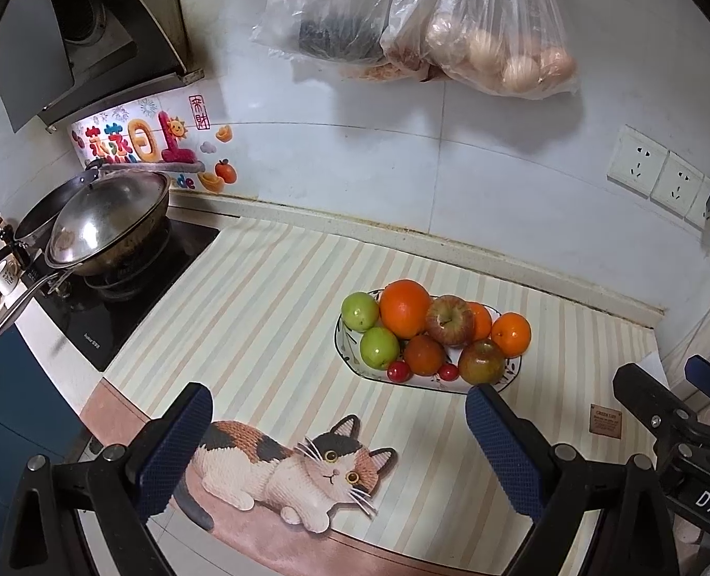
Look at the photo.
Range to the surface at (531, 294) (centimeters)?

It's roughly 52.6 cm from the lens.

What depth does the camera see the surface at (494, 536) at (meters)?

Roughly 0.274 m from the viewpoint.

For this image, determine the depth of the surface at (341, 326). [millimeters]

466 mm or so.

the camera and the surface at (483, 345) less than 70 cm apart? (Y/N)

Y

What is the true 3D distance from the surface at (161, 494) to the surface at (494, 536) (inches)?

About 15.7 in apart.

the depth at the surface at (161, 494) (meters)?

Maybe 0.063 m.

